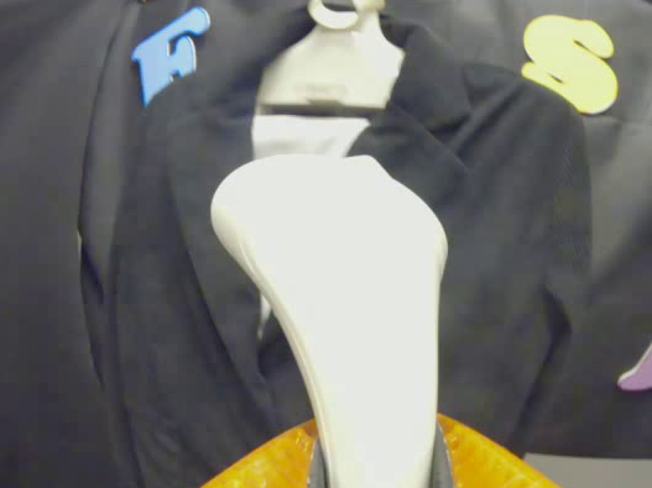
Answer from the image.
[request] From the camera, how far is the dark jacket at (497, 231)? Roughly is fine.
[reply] 24 centimeters
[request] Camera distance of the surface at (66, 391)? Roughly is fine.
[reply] 91 centimeters
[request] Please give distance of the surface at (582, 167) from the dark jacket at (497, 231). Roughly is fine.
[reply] 9 centimeters
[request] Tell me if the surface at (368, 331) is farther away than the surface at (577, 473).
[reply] no
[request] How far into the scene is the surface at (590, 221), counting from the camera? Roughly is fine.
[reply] 24 centimeters
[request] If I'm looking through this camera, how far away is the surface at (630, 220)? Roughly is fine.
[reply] 56 centimeters
